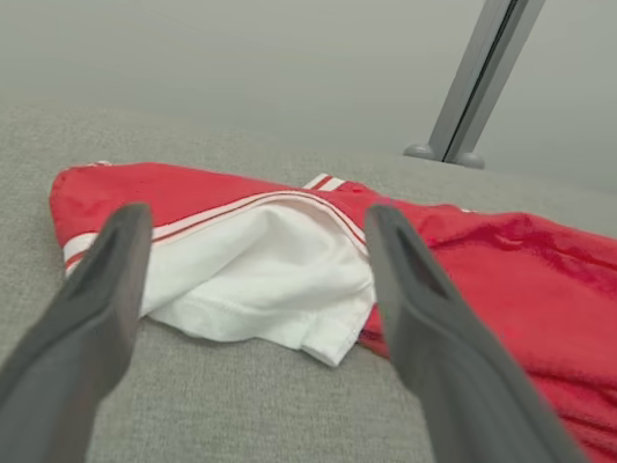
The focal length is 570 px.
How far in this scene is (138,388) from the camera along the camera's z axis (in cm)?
21.8

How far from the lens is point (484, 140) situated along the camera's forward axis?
762 mm

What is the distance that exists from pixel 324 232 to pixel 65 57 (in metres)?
0.56

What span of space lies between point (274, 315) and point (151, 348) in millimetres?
53

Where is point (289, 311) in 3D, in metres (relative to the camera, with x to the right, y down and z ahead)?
(-0.008, 0.034, 0.244)

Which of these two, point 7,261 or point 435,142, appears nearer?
point 7,261

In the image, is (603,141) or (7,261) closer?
(7,261)

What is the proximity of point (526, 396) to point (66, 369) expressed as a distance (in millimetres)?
56

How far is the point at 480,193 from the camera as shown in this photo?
417mm

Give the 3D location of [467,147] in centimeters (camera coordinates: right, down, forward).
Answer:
(21.3, -11.4, 76.8)

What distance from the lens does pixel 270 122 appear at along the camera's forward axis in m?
0.73

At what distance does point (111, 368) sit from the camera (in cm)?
8.1

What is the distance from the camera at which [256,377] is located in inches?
9.23

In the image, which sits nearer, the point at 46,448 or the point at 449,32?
the point at 46,448

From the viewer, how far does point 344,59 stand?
2.239ft

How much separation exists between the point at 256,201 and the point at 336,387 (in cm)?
8.5

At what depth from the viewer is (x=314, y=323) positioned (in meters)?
0.25

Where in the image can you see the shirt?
[580, 326]
